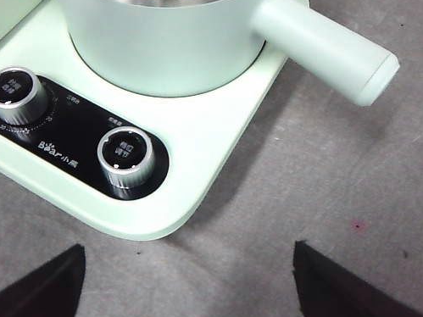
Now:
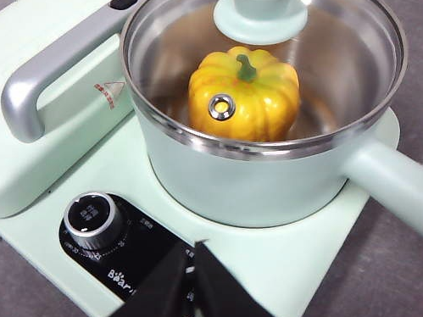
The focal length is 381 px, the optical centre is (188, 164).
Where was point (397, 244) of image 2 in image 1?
[307, 114]
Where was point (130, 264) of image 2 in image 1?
[61, 136]
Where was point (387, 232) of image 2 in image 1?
[299, 105]
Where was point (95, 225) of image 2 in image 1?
[19, 97]
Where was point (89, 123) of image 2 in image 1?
[3, 1]
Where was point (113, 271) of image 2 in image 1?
[43, 142]
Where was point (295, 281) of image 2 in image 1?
[214, 138]
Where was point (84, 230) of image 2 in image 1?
[8, 102]
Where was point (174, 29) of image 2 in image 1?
out of view
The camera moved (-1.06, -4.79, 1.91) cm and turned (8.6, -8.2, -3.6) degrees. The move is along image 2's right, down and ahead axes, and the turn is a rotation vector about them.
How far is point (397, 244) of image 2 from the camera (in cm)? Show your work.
Same point in image 1: (307, 114)
Lens distortion: small
Corrected for the turn = (307, 114) rotated by (-8.6, 8.2, 3.6) degrees = (370, 180)
Parallax in y = 180 - 244 = -64 px
Pixels from centre = 180 - 164 = 16 px
Depth = (focal length × move down - pixels from centre × move ahead) / parallax = (381 × (-4.79) - 16 × 1.91) / (-64) = (-1824.99 - 30.56) / (-64) = -1855.55 / (-64) = 29.0 cm
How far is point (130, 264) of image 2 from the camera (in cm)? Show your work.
Same point in image 1: (61, 136)
Lens distortion: small
Corrected for the turn = (61, 136) rotated by (-8.6, 8.2, 3.6) degrees = (120, 187)
Parallax in y = 187 - 264 = -77 px
Pixels from centre = 187 - 164 = 23 px
Depth = (focal length × move down - pixels from centre × move ahead) / parallax = (381 × (-4.79) - 23 × 1.91) / (-77) = (-1824.99 - 43.93) / (-77) = -1868.92 / (-77) = 24.3 cm
